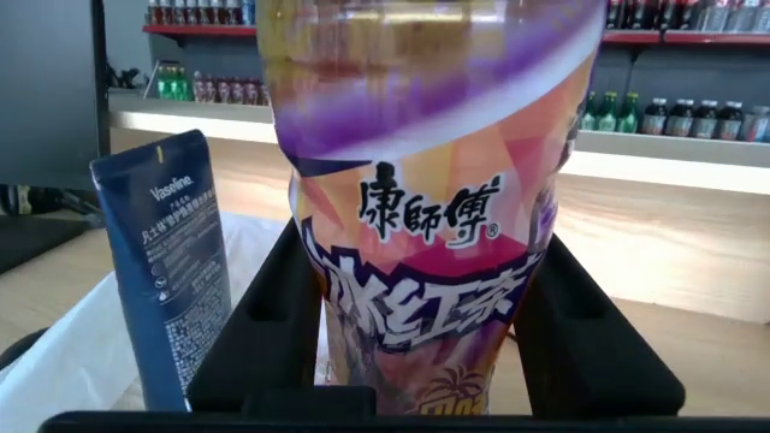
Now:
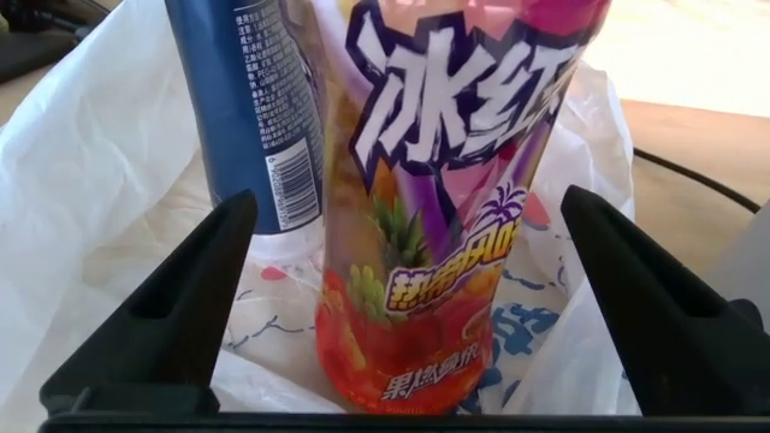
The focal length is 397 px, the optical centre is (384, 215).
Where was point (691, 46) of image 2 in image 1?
[587, 253]
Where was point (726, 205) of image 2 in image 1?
hidden
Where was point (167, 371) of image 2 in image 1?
on the gripper
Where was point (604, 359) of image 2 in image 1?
out of view
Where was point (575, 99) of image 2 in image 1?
hidden
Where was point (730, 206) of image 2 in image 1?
hidden
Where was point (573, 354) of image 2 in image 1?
out of view
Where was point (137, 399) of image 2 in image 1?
on the gripper
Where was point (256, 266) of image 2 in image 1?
out of view
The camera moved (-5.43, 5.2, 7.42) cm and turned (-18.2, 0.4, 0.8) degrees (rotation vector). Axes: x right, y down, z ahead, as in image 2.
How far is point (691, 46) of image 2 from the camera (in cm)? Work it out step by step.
Match in image 1: (587, 253)
Lens distortion: small
With the camera's turn undone = (587, 253) rotated by (18.2, -0.4, -0.8) degrees = (587, 122)
Disparity in x = 587 - 691 = -104 px
Pixels from centre = 587 - 384 = 203 px
Depth = (focal length · move right - pixels from centre · move ahead) / disparity = (397 · (-5.43) - 203 · 7.42) / (-104) = (-2155.71 - 1506.26) / (-104) = -3661.97 / (-104) = 35.2 cm
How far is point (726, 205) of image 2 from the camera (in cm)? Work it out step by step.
Match in image 1: hidden, so can't triangulate
Depth by eye ≈ 24.5 cm
